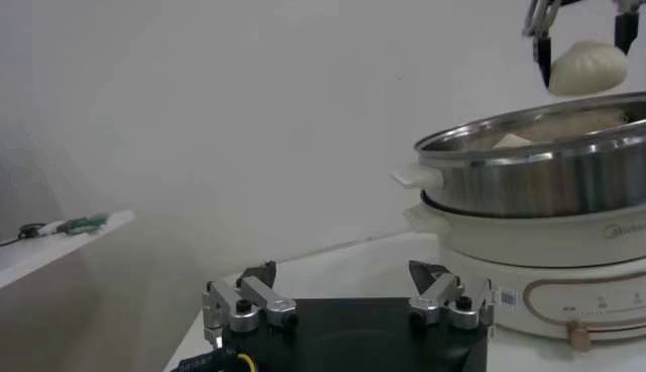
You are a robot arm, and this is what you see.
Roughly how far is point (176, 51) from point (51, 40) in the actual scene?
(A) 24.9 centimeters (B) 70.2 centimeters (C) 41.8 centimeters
A
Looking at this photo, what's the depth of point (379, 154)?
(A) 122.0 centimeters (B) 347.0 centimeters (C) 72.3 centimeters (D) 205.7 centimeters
C
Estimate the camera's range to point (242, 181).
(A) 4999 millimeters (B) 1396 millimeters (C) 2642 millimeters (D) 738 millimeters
D
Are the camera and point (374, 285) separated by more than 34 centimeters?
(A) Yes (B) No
A
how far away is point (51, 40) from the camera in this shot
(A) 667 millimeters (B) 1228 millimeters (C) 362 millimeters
A
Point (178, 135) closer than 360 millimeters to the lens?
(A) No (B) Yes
A
